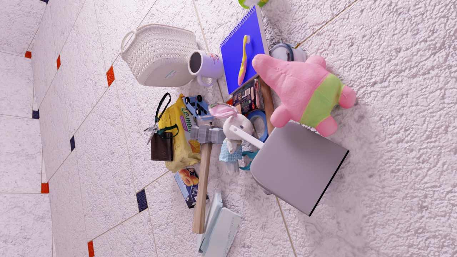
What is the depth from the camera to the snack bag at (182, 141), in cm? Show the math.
Edges: (181, 93), (193, 165)
Real size parallel to the image plane: about 24.8 cm
Apparent size = sqrt((193 - 181)^2 + (165 - 93)^2) = 73 px
Focal length: about 330 px
Depth = focal length * real size / apparent size = 330 * 24.8 / 73 = 112.1 cm
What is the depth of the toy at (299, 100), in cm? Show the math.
Edges: (252, 60), (354, 103)
Real size parallel to the image plane: about 24.1 cm
Apparent size = sqrt((354 - 252)^2 + (103 - 60)^2) = 111 px
Depth = focal length * real size / apparent size = 330 * 24.1 / 111 = 71.6 cm
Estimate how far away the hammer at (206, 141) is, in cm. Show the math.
Edges: (200, 125), (202, 233)
Real size parallel to the image plane: about 32.1 cm
Apparent size = sqrt((202 - 200)^2 + (233 - 125)^2) = 108 px
Depth = focal length * real size / apparent size = 330 * 32.1 / 108 = 98.1 cm
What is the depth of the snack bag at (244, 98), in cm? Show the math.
Edges: (256, 78), (243, 114)
Real size parallel to the image plane: about 10.4 cm
Apparent size = sqrt((256 - 243)^2 + (114 - 78)^2) = 38 px
Depth = focal length * real size / apparent size = 330 * 10.4 / 38 = 90.3 cm
